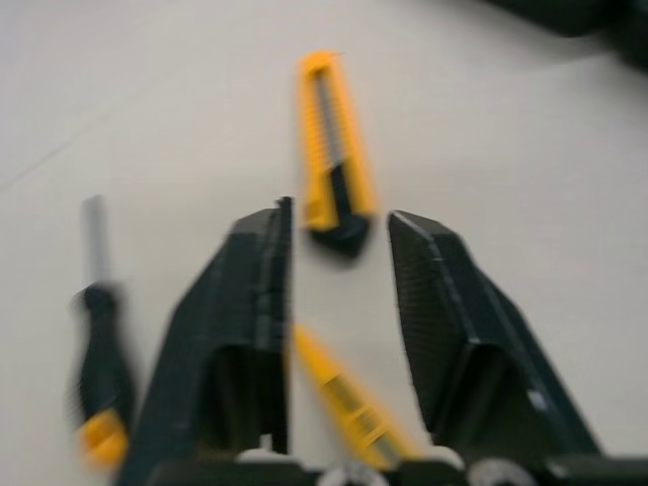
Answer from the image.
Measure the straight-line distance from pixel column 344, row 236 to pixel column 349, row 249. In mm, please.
7 millimetres

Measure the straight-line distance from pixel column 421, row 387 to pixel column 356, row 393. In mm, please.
85 millimetres

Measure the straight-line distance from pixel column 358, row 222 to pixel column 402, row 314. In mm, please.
101 millimetres

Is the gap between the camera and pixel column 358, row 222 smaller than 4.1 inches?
no

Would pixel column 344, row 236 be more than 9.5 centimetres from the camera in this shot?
yes

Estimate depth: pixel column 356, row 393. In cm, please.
15.3 centimetres

